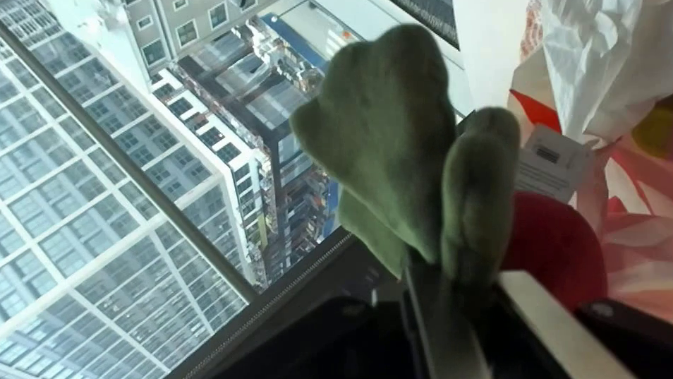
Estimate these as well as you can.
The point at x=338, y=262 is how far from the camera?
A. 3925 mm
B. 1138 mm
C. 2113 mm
B.
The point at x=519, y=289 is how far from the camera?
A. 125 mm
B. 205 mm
A.
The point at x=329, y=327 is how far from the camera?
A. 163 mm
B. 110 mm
B.
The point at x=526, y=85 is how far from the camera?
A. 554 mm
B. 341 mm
B.
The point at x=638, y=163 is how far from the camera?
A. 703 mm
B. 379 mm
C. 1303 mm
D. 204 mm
B.
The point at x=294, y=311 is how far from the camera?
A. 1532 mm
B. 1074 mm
B.
